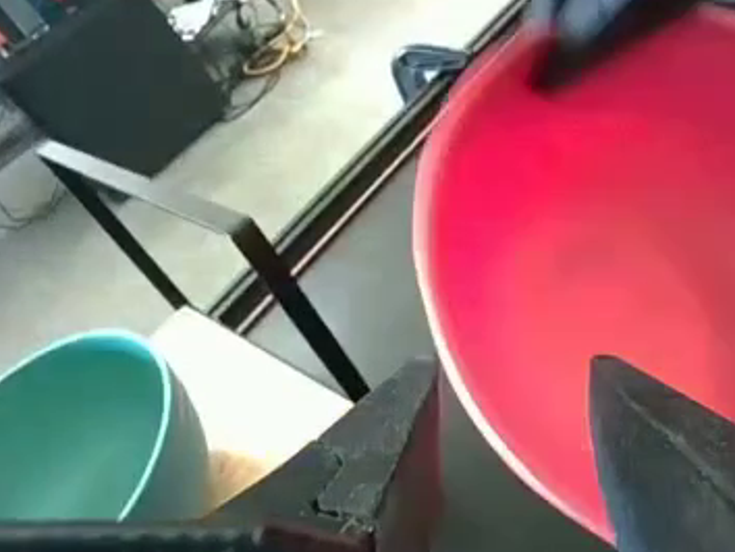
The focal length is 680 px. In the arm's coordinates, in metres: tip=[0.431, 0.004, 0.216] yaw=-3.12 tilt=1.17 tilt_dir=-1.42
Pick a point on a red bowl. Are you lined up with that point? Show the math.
Red bowl: at (694, 218)
Spot straight below the gripper: (568, 506)
Error right in the picture ≈ 0.050 m
Error up in the picture ≈ 0.107 m
Picture right, in the arm's axes = (cos(yaw), sin(yaw)) = (cos(-3.12), sin(-3.12)) = (-1.000, -0.022)
Picture up, in the arm's axes = (-sin(yaw), cos(yaw)) = (0.022, -1.000)
Move = error right × picture right + error up × picture up = 0.050 × (-1.000, -0.022) + 0.107 × (0.022, -1.000) = (-0.048, -0.108) m
Goal = tip + move = (0.431, 0.004) + (-0.048, -0.108) = (0.383, -0.104) m
Distance to move = √((-0.048)² + (-0.108)²) = 0.118 m
Lined up (within 0.02 m)? 0.118 ≥ 0.02, so no
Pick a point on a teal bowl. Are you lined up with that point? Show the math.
Teal bowl: at (71, 447)
Spot straight below the gripper: (568, 506)
Error right in the picture ≈ -0.264 m
Error up in the picture ≈ 0.120 m
Picture right, in the arm's axes = (cos(yaw), sin(yaw)) = (cos(-3.12), sin(-3.12)) = (-1.000, -0.022)
Picture up, in the arm's axes = (-sin(yaw), cos(yaw)) = (0.022, -1.000)
Move = error right × picture right + error up × picture up = -0.264 × (-1.000, -0.022) + 0.120 × (0.022, -1.000) = (0.267, -0.114) m
Goal = tip + move = (0.431, 0.004) + (0.267, -0.114) = (0.698, -0.110) m
Distance to move = √(0.267² + (-0.114)²) = 0.290 m
Lined up (within 0.02 m)? 0.290 ≥ 0.02, so no
